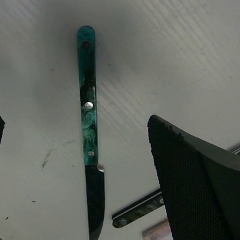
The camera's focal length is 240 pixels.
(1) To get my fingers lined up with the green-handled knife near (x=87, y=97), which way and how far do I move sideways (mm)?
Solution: 10 mm to the right.
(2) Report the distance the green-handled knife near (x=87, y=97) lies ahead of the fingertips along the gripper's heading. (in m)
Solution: 0.038 m.
